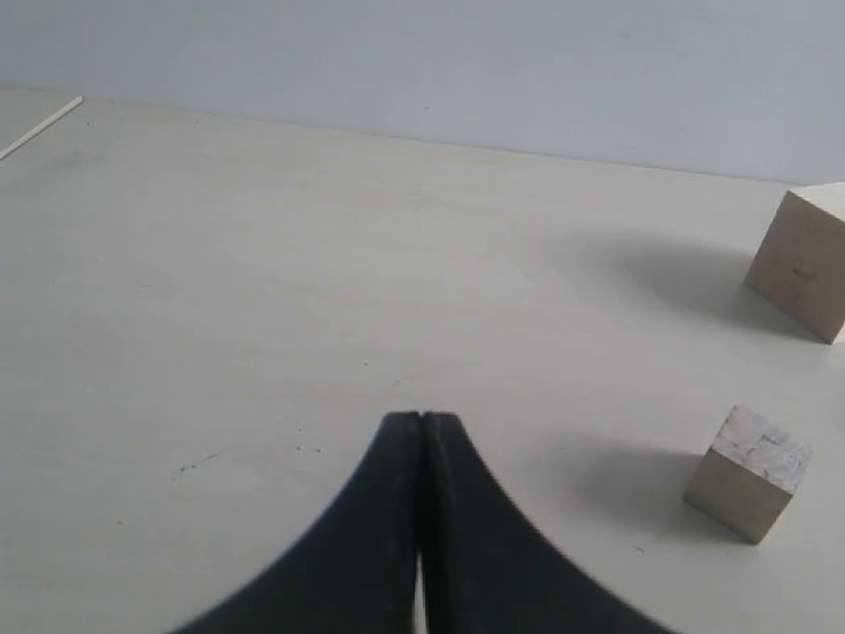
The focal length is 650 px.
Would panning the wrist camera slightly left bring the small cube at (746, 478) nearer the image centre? no
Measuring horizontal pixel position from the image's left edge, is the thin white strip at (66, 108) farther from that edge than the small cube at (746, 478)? no
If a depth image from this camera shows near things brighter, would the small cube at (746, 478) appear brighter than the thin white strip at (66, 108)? yes
